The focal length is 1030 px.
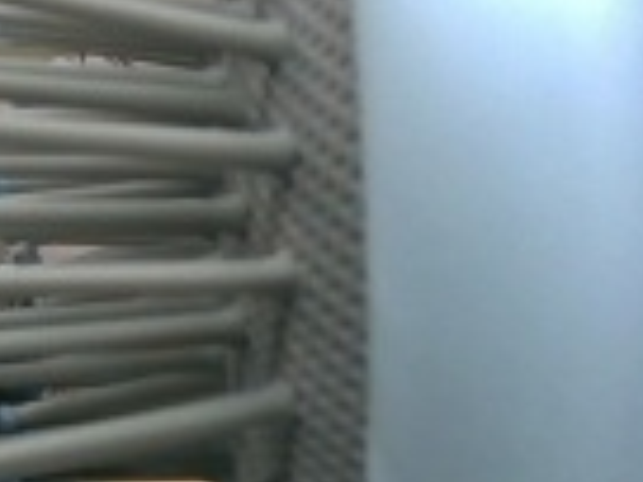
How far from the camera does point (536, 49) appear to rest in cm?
5.5

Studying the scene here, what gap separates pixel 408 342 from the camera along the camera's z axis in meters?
0.06

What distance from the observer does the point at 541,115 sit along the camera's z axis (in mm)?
55

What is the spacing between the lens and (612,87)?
0.183 feet

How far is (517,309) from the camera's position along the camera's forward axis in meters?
0.06

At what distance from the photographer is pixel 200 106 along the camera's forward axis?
3.09 inches

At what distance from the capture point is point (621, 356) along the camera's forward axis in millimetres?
56

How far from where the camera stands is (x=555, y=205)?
0.05 metres

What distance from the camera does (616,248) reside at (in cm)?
5.5
